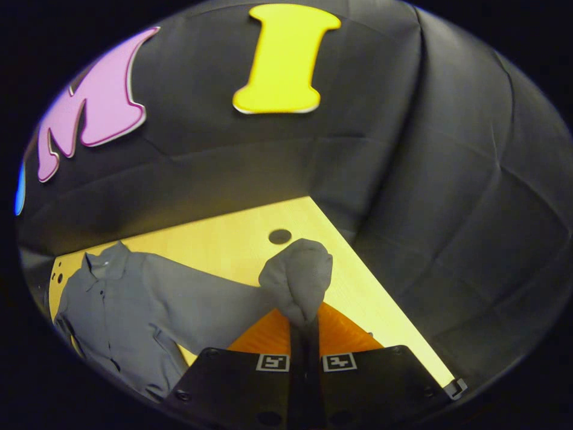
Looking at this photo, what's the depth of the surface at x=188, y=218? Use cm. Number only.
45.3

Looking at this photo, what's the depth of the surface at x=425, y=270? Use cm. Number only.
48.5

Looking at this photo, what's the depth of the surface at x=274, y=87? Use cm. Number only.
25.7

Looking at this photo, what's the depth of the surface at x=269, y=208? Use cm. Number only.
49.7

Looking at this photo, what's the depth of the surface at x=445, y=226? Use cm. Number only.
41.4

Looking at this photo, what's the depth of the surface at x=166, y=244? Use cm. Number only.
39.7

